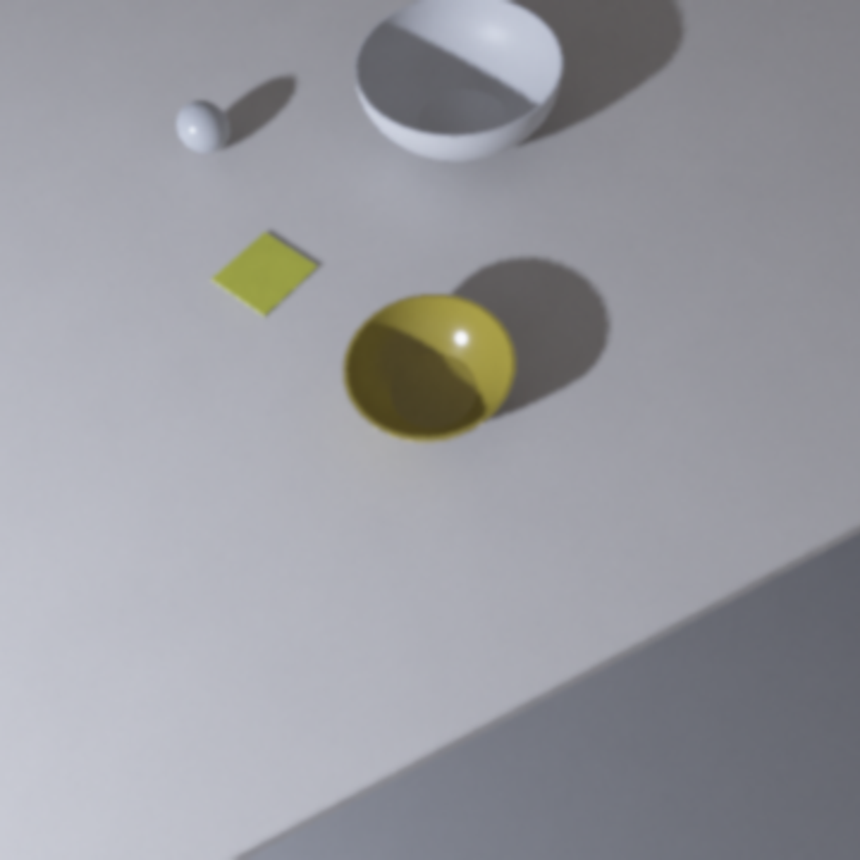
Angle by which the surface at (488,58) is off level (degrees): 41
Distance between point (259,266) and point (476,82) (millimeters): 248
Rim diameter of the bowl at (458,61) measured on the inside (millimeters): 156
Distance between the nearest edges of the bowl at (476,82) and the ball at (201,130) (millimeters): 110
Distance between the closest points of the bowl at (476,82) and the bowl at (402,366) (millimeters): 124
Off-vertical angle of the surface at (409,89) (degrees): 55
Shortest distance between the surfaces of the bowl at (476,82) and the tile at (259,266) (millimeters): 112
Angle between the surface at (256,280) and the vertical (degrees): 90
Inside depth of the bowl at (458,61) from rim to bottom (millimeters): 57
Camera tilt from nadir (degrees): 28
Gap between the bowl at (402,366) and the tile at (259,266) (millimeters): 89
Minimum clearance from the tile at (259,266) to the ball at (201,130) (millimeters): 90
